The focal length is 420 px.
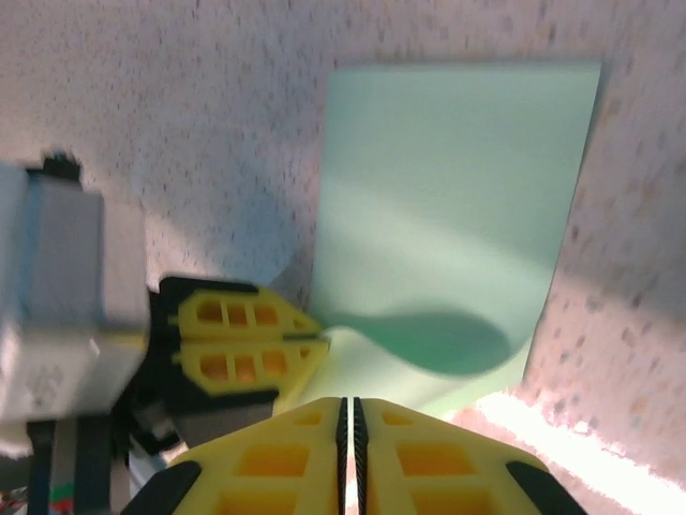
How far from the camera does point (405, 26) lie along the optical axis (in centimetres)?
14.8

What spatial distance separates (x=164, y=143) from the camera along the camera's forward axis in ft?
0.84

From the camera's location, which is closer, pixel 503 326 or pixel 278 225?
pixel 503 326

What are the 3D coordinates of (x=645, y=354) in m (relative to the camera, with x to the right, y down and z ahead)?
(0.083, 0.026, 0.115)

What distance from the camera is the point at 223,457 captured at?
6.4 centimetres

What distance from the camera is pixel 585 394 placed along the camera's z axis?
4.94 inches

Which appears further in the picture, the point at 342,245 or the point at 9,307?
the point at 342,245

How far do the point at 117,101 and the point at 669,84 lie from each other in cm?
31.0

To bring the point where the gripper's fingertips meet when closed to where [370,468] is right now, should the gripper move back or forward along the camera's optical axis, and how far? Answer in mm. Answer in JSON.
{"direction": "back", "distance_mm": 31}

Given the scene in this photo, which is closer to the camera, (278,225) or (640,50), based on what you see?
(640,50)

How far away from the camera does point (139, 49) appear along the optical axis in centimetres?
26.3

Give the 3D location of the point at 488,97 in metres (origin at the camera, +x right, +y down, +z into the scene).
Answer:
(0.046, -0.053, 0.133)

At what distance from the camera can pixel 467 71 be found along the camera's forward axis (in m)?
0.14

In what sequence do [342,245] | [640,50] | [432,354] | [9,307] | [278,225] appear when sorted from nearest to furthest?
[9,307], [640,50], [432,354], [342,245], [278,225]

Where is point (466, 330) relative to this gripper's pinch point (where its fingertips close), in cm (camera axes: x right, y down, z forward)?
(4.1, -1.0, 5.4)

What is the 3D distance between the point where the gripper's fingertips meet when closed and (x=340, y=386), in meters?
0.09

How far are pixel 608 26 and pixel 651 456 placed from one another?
0.390 ft

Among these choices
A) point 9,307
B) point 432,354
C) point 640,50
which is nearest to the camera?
point 9,307

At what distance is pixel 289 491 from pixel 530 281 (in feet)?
0.34

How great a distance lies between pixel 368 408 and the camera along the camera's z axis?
81 mm

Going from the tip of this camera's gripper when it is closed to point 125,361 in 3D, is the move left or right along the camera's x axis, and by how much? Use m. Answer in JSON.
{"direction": "left", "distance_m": 0.050}

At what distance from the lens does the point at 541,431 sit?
13.5cm

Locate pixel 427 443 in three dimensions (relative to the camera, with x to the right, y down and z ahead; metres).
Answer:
(0.014, 0.030, 0.069)

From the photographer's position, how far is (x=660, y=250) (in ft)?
0.36

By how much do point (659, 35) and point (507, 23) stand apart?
1.58 inches

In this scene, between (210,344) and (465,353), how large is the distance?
9.1cm
